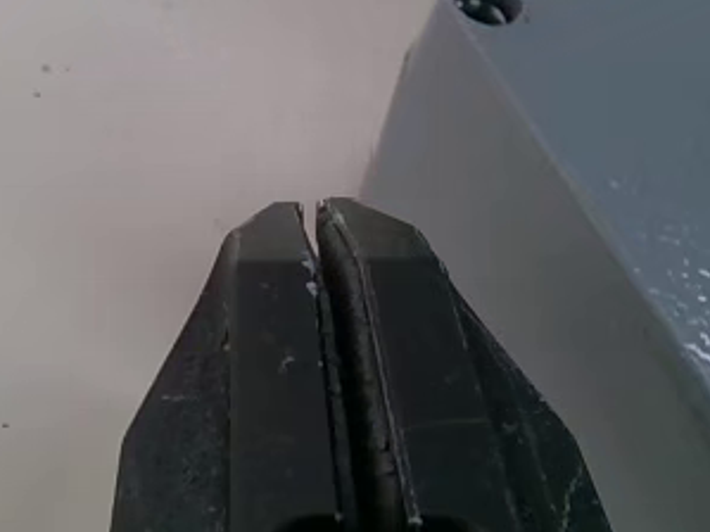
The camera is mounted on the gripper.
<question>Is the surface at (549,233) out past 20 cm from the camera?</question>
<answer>No</answer>
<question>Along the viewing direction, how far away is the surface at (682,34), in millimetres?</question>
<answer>Approximately 107 mm.</answer>
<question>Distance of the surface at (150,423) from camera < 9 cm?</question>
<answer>Yes</answer>
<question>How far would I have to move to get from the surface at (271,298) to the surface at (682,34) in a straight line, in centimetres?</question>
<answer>About 6.0 cm.</answer>
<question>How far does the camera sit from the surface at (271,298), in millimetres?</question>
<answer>Roughly 74 mm.</answer>
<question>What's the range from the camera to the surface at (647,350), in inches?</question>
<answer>It's about 3.8 in away.</answer>
